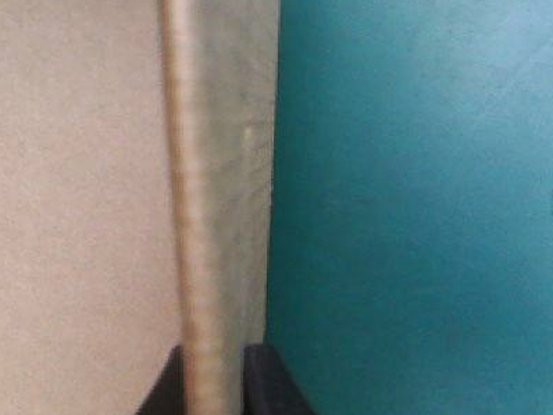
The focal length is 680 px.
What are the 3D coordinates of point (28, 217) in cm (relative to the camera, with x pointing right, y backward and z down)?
(-7.0, -18.8, 0.3)

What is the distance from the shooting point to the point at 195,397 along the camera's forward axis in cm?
8.8

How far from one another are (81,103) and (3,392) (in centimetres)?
9.1

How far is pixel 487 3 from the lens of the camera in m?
0.17

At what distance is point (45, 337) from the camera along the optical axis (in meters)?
0.19

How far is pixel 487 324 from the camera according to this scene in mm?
180

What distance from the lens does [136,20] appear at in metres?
0.17

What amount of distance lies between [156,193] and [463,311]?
85 millimetres

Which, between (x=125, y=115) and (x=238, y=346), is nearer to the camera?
(x=238, y=346)

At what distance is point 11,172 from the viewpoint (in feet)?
0.61

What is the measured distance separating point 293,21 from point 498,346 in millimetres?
99

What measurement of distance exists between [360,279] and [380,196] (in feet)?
0.08

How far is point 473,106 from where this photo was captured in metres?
0.18

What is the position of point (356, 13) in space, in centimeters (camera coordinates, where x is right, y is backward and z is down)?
(2.0, -18.1, -5.0)

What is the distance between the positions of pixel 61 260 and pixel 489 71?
0.402ft

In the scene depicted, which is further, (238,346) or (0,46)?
(0,46)

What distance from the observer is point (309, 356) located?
193 millimetres

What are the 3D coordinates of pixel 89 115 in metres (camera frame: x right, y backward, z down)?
(-0.050, -0.180, -0.024)

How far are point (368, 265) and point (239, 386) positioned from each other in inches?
3.72

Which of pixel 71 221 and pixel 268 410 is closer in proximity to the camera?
pixel 268 410

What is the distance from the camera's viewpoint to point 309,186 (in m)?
0.19
